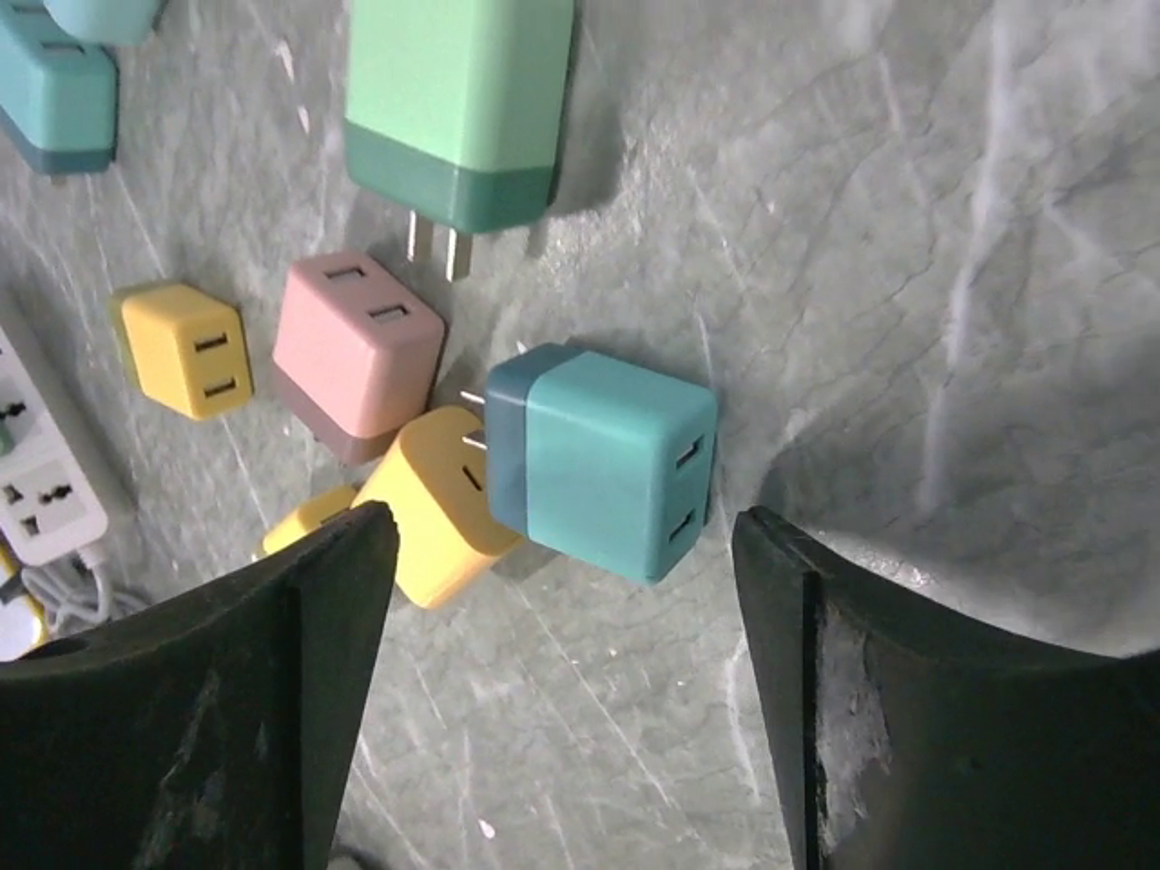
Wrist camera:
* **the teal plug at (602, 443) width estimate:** 5.1 centimeters.
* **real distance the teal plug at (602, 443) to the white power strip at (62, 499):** 38.0 centimeters.
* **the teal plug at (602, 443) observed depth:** 13.9 centimeters.
